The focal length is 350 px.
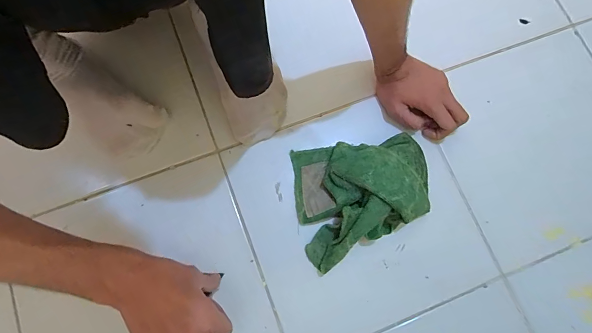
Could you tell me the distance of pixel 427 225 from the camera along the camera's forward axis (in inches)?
19.12

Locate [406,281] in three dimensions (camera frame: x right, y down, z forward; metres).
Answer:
(0.145, 0.152, 0.466)

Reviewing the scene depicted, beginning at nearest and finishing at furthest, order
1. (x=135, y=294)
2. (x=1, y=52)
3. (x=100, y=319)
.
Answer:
1. (x=135, y=294)
2. (x=1, y=52)
3. (x=100, y=319)

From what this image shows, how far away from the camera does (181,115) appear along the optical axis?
1.684ft

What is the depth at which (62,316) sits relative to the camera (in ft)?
1.454

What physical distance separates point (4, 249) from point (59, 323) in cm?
21.8

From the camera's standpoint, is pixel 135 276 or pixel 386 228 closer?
pixel 135 276

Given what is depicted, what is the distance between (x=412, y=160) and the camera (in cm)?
46.6

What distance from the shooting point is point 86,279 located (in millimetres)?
309

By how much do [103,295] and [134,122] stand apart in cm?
22.8

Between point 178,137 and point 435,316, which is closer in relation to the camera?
point 435,316

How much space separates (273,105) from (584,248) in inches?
18.27

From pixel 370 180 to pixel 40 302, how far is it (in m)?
0.439

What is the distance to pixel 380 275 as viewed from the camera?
18.43 inches

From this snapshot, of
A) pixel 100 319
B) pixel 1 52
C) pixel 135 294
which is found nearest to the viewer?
pixel 135 294

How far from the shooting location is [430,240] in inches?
18.88

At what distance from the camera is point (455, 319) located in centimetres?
45.6

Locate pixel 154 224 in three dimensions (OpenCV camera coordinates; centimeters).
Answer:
(-18.8, 7.6, 47.0)

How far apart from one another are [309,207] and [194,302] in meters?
0.187

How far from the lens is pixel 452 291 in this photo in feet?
1.515

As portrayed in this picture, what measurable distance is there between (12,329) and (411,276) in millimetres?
506

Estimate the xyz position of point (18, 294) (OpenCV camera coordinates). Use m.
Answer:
(-0.349, 0.161, 0.445)
